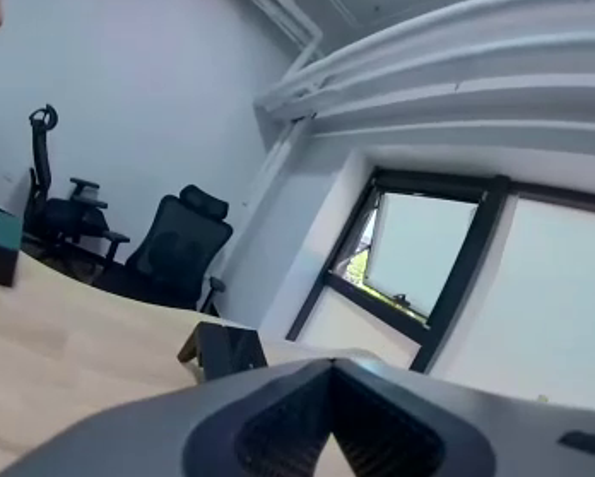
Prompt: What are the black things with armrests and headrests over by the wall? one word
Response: Chairs

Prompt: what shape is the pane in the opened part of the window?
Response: It's roughly rectangular, skewed by the camera angle.

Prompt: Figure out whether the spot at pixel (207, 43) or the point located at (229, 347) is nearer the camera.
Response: point located at (229, 347)

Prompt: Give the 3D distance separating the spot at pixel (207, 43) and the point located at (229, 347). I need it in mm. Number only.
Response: 2468

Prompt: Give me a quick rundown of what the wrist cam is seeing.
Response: The view is tilted and looks across a light wood surface in a room with pale walls and white pipes overhead. Two black office chairs stand by the wall on the left, and dark-framed windows are on the right, one pane tilted open. Part of the gripper fills the bottom of the frame.

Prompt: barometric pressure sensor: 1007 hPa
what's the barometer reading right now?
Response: 1007 hPa

